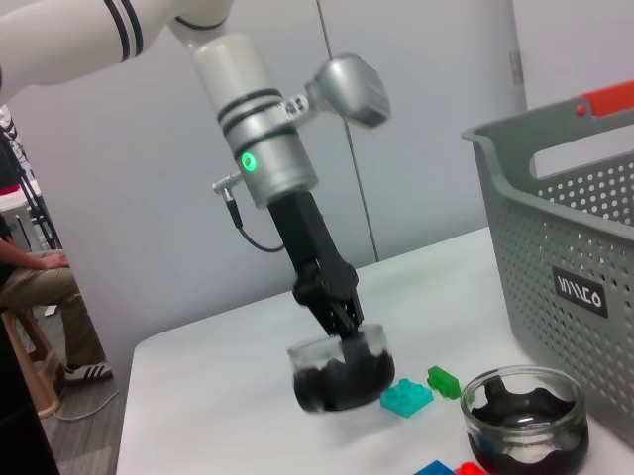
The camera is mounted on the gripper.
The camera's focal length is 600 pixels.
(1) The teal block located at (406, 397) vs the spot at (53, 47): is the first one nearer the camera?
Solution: nope
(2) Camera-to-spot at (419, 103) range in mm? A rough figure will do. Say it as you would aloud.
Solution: eight hundred fifty-three millimetres
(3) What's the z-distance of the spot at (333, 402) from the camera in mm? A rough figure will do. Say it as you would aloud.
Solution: four hundred thirty-six millimetres
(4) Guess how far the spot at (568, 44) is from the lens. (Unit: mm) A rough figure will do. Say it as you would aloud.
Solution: seven hundred forty millimetres
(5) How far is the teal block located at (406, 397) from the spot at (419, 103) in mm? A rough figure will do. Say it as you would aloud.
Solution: four hundred eighty-five millimetres
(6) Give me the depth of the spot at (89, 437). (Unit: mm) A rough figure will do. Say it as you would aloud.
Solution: two thousand two hundred forty-one millimetres
